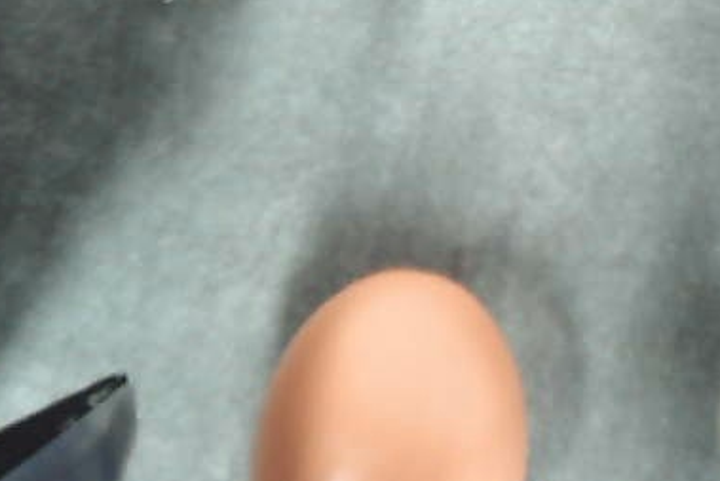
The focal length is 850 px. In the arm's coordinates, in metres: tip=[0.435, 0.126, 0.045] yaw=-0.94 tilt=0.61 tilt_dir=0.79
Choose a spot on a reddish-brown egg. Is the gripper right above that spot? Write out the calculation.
Reddish-brown egg: pixel (392, 464)
Going straight down, the gripper lands at: (445, 398)
Gap right in the image ≈ -0.007 m
Gap up in the image ≈ -0.010 m
Image right, in the arm's axes = (cos(yaw), sin(yaw)) = (cos(-0.94), sin(-0.94)) = (0.590, -0.808)
Image up, in the arm's axes = (-sin(yaw), cos(yaw)) = (0.808, 0.590)
Move = gap right × image right + gap up × image up = -0.007 × (0.590, -0.808) + (-0.010) × (0.808, 0.590) = (-0.012, 0.000) m
Goal = tip + move = (0.435, 0.126) + (-0.012, 0.000) = (0.423, 0.126) m
Distance to move = √((-0.012)² + 0.000²) = 0.012 m
Lined up (within 0.02 m)? 0.012 < 0.02, so yes
